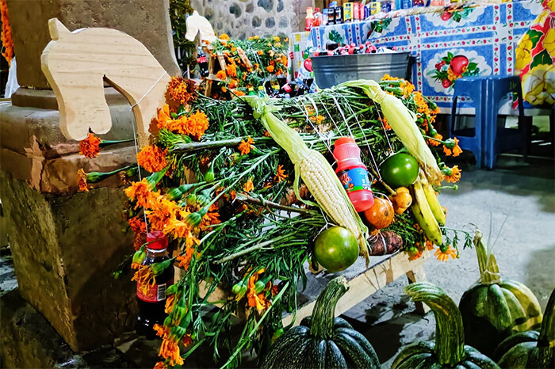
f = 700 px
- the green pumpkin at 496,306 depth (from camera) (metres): 1.43
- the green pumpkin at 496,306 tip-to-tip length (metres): 0.25
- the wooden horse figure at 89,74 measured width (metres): 0.24
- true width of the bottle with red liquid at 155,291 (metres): 0.07
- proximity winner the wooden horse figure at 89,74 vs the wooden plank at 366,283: wooden horse figure
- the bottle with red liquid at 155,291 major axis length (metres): 0.22
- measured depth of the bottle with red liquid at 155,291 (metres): 1.39
